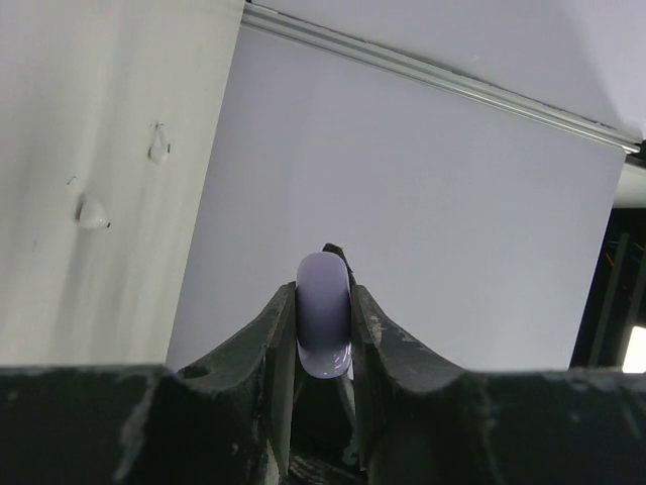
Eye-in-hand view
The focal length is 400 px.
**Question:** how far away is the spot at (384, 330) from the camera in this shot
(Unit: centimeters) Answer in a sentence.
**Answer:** Along the camera's viewing axis, the spot at (384, 330) is 9.9 centimeters out.

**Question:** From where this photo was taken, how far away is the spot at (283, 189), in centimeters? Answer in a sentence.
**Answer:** From the viewpoint of this photo, the spot at (283, 189) is 77.9 centimeters away.

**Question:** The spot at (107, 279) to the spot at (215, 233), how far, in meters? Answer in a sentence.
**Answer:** distance from the spot at (107, 279) to the spot at (215, 233) is roughly 0.485 meters

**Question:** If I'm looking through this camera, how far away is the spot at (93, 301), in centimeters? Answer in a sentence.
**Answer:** The estimated depth of the spot at (93, 301) from the camera is 26.1 centimeters.

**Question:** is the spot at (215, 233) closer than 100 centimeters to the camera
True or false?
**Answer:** True

